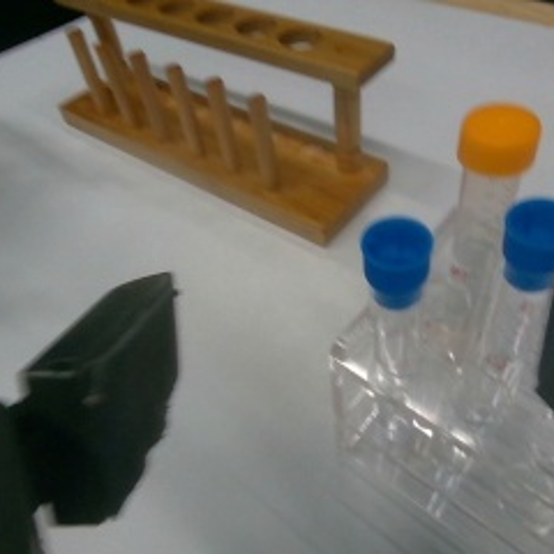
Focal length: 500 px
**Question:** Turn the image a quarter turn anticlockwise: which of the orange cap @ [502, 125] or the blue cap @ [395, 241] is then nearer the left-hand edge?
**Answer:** The orange cap

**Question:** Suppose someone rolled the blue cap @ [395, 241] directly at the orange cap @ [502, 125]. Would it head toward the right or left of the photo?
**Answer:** Right

